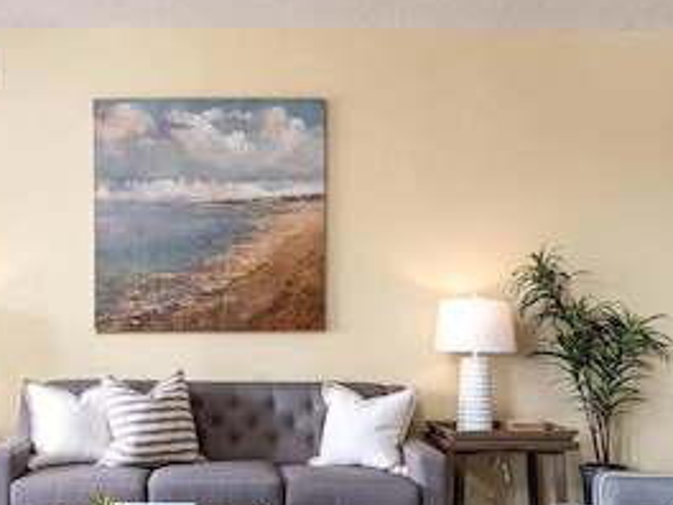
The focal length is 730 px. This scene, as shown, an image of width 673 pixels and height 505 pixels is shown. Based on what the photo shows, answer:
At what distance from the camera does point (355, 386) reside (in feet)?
12.9

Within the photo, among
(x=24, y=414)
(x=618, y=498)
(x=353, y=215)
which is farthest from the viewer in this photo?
(x=353, y=215)

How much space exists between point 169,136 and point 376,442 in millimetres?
1981

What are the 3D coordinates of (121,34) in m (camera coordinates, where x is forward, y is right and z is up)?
(4.09, -1.22, 1.21)

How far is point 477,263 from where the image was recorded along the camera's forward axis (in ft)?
14.2

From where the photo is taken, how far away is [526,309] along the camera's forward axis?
436cm

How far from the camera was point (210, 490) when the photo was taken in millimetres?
3140

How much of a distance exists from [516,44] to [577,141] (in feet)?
2.11

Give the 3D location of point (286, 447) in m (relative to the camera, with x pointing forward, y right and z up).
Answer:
(3.76, -0.27, -1.02)

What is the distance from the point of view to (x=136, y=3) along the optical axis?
3.80 meters

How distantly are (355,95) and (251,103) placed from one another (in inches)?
23.3

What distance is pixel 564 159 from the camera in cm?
448

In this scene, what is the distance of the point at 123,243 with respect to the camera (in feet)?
13.0

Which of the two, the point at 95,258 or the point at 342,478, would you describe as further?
the point at 95,258

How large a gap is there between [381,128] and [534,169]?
892 millimetres

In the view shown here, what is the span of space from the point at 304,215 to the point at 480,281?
1063 millimetres

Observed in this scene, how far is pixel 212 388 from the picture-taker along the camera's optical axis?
380cm

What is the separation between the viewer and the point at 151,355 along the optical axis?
3.96 meters

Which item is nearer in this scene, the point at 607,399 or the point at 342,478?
the point at 342,478

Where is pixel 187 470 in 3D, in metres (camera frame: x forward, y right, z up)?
(3.20, -0.68, -1.00)

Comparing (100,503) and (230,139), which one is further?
(230,139)

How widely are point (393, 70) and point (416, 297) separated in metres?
1.28

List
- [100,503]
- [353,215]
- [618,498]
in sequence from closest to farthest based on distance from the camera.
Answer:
[100,503] < [618,498] < [353,215]
